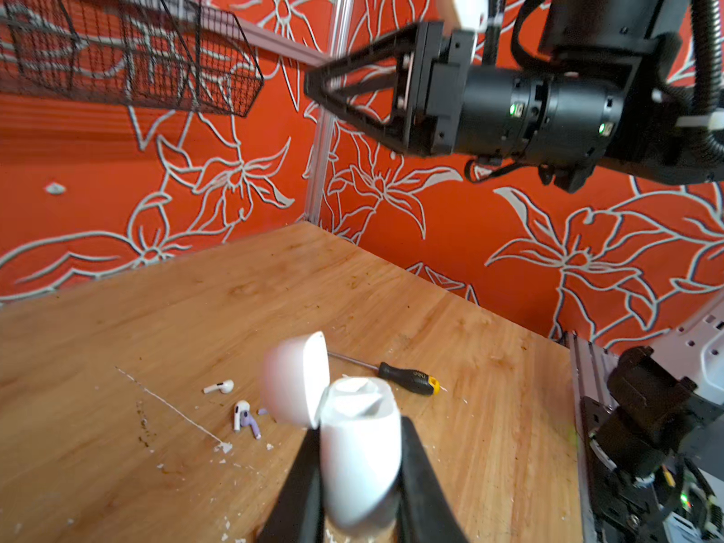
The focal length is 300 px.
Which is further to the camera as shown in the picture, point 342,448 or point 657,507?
point 657,507

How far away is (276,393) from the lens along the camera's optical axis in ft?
0.275

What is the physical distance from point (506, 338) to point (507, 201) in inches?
11.09

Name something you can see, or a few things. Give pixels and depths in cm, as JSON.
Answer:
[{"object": "open white charging case", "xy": [359, 461], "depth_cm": 6.9}]

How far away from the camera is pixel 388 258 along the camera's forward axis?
87.9cm

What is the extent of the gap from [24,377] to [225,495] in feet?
0.861

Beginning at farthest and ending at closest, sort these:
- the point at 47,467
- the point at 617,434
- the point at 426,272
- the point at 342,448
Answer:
1. the point at 426,272
2. the point at 617,434
3. the point at 47,467
4. the point at 342,448

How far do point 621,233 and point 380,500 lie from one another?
0.742 meters

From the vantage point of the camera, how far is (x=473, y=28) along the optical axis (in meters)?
0.175

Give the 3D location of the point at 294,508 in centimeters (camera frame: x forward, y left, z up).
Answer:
(6.4, 1.4, -4.6)

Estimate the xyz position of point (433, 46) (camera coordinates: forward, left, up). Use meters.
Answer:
(0.169, -0.040, 0.119)

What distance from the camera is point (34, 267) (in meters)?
0.440

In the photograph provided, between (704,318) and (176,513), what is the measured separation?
0.557 m

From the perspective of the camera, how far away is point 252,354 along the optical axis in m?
0.434

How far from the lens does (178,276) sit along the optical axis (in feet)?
1.773

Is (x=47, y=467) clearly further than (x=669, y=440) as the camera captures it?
No

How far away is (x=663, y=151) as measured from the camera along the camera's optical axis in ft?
0.640

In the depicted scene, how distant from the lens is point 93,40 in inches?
15.43
